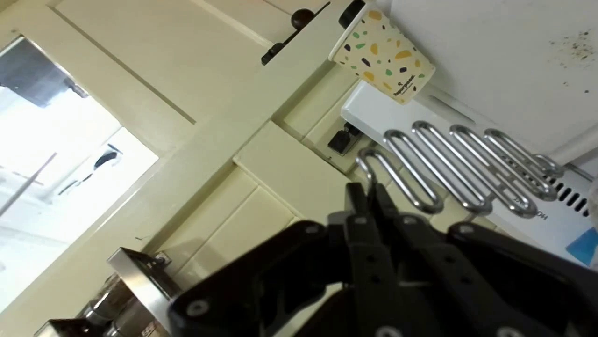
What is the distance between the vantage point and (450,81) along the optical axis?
1.389ft

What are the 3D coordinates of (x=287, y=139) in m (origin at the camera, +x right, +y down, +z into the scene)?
(-0.025, -0.054, 0.601)

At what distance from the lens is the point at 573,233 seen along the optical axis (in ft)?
1.406

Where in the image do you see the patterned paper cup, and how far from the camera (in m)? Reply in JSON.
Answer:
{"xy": [386, 54], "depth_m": 0.397}

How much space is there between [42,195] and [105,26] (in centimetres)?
193.9

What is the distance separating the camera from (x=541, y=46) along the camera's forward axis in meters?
0.310

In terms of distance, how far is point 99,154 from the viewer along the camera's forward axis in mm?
2451

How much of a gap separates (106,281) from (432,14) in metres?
0.554

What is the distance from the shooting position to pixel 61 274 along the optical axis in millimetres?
547

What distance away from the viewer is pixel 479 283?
8.8 cm

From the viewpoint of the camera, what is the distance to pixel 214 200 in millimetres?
585

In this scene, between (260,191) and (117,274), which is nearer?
(117,274)

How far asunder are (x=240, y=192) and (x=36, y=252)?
243.6 cm

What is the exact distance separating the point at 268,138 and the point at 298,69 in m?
0.162

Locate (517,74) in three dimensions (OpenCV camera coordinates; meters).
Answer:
(0.219, -0.097, 0.348)

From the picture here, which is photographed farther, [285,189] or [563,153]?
[285,189]

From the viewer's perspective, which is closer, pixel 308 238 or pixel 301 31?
pixel 308 238

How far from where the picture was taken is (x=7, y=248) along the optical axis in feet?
7.170
